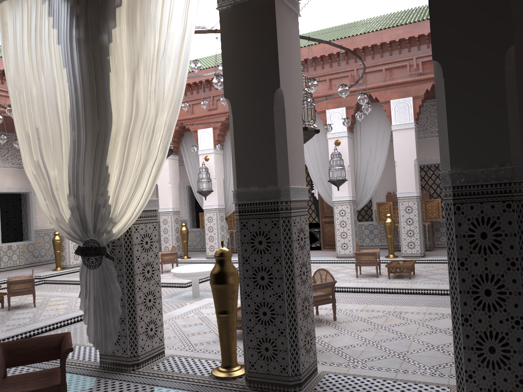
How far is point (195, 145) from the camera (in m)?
5.562
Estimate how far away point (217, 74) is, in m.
2.667
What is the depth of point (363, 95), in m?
3.707
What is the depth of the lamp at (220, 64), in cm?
361.5
